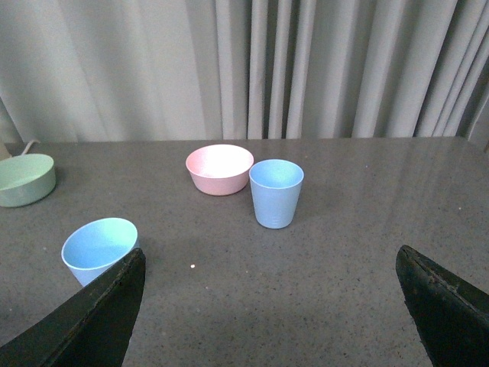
**What distance lies between the blue cup located at (276, 179) and the tips of the gripper? No need to be exact.**
I'd put it at 15 inches.

